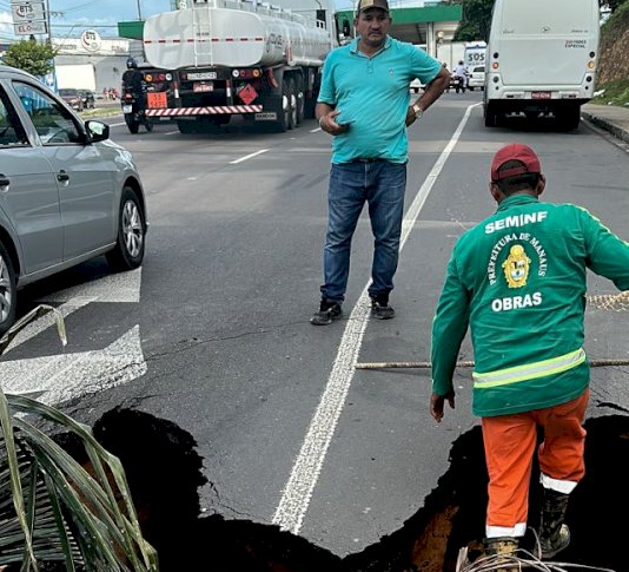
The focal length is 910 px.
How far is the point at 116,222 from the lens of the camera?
7334 millimetres

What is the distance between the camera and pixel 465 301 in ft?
10.4

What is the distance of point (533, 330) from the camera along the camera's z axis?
304cm

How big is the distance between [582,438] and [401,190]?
2.70m

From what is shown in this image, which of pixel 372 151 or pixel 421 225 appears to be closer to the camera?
pixel 372 151

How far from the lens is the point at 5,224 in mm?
5818

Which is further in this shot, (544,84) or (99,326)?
(544,84)

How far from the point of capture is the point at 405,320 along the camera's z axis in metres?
5.96

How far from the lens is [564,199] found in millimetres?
10787

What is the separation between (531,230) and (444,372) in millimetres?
612

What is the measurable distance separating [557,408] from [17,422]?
176 centimetres

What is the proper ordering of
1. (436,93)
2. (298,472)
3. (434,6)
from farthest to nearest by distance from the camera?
(434,6) → (436,93) → (298,472)

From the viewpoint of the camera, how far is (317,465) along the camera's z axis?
3.88 m

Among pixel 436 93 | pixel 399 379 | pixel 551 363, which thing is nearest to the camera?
pixel 551 363

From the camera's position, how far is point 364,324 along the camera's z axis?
5900 millimetres

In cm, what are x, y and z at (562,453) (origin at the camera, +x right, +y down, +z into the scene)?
(91, 61, 328)

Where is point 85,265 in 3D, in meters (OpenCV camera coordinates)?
(-2.00, -0.17, 7.96)

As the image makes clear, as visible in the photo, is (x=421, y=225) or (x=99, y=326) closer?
(x=99, y=326)

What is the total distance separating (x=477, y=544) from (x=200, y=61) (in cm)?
1829

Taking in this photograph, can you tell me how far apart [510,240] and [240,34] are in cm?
1789

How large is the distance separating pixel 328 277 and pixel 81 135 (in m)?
2.48

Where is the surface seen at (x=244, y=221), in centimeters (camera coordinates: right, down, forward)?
(-76, -70, 990)

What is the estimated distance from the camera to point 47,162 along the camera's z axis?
637 cm
